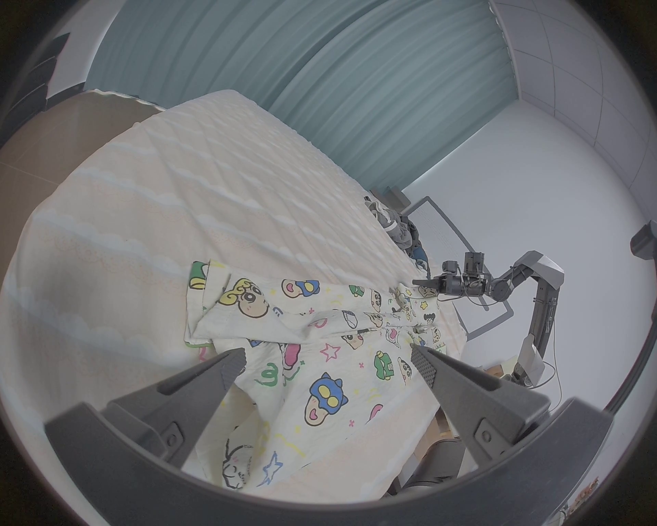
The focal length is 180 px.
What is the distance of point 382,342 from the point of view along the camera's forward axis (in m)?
0.269

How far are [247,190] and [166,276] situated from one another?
20.7 cm

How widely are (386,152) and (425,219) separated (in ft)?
2.708

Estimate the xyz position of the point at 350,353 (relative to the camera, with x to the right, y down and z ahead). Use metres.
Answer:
(0.028, 0.114, 0.206)

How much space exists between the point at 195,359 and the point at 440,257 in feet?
6.255

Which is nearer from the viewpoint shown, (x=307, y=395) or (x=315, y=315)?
(x=307, y=395)

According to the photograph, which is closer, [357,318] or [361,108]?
[357,318]

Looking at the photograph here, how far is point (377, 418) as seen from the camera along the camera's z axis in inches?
6.86

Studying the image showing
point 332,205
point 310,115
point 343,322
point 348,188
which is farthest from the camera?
point 310,115

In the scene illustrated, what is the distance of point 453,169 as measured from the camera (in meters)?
1.635

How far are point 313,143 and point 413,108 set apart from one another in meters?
1.003

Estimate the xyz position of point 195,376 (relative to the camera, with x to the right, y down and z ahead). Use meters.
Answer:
(-0.051, 0.044, 0.051)

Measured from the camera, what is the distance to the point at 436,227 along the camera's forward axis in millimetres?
1670

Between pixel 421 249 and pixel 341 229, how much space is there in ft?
2.795

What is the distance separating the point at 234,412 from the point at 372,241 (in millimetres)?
585

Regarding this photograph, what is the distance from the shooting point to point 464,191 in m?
1.519

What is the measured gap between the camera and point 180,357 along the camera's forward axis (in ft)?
0.314

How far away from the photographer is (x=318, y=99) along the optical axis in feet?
3.427

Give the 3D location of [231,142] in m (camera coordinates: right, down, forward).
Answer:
(-0.222, -0.278, 0.332)

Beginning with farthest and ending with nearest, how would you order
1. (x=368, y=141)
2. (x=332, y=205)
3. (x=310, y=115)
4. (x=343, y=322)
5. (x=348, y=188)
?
(x=368, y=141), (x=310, y=115), (x=348, y=188), (x=332, y=205), (x=343, y=322)

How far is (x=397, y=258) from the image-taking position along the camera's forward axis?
2.406 ft

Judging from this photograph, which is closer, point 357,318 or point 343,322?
point 343,322

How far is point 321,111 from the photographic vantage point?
1128 mm
